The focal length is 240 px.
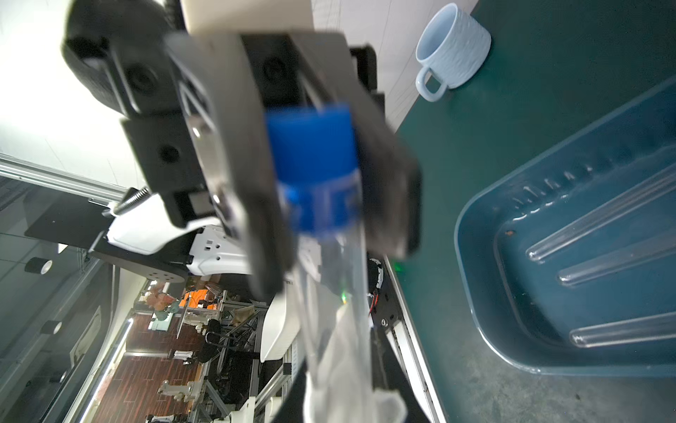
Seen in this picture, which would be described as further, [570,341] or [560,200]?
[560,200]

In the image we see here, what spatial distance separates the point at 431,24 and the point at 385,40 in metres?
0.102

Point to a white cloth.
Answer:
(347, 366)

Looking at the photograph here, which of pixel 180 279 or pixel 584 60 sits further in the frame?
pixel 180 279

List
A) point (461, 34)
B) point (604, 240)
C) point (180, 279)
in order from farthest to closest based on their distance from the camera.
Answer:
point (461, 34) > point (180, 279) > point (604, 240)

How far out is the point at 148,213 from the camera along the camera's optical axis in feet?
0.887

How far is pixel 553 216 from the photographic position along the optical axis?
0.258 metres

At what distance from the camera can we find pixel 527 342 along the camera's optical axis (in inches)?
9.33

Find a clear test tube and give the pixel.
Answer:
(338,270)

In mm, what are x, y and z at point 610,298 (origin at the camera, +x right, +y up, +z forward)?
(233, -74, 206)

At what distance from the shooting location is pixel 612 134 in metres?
0.201

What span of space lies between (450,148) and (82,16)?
43.8cm

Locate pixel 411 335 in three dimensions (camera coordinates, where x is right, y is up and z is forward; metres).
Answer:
(0.105, -0.187, 0.369)

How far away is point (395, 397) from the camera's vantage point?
6.8 cm

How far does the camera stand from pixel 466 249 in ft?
0.914

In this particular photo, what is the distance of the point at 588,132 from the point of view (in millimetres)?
201

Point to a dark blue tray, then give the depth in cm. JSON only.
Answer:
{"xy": [475, 278], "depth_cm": 26.6}

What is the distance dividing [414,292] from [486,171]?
20.7 cm

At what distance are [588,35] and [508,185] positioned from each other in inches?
8.20

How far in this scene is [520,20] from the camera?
0.371 meters
